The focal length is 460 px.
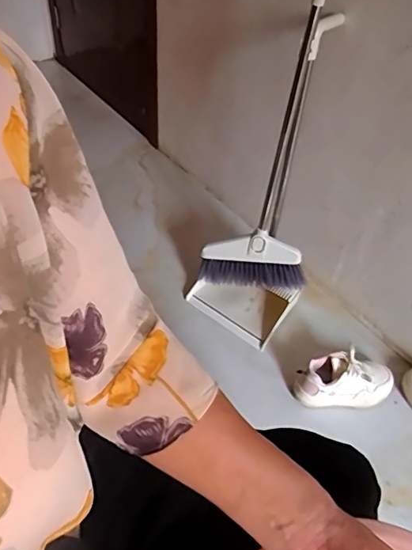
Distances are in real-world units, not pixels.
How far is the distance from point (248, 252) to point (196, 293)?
22.2cm

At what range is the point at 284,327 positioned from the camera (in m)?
1.381

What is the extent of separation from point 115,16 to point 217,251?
1.051 meters

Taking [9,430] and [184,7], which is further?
[184,7]

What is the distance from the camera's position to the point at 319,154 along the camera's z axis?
1205 mm

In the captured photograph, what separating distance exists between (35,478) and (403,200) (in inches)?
40.65

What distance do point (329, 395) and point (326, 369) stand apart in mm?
60

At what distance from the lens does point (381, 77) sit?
3.266 ft

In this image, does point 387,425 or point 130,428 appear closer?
point 130,428

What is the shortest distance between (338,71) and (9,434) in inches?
42.89

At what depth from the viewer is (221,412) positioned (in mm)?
409

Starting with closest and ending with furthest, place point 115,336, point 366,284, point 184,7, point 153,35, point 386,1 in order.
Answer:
point 115,336
point 386,1
point 366,284
point 184,7
point 153,35

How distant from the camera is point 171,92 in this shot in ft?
5.384

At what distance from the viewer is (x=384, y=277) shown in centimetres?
120.3

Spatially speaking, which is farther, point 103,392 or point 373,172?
point 373,172

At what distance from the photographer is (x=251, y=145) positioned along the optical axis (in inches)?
58.78

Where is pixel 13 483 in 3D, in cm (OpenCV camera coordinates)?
(-9.2, 9.9, 23.8)

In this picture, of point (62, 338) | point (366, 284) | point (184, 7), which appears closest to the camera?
point (62, 338)

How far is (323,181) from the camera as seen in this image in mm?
1234

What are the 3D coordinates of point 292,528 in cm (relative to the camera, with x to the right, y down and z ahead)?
(6.8, 19.3, 38.3)

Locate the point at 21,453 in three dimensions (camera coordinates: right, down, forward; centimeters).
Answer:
(-9.0, 8.6, 24.2)

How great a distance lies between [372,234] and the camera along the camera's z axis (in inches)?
46.51

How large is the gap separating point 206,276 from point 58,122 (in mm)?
1093
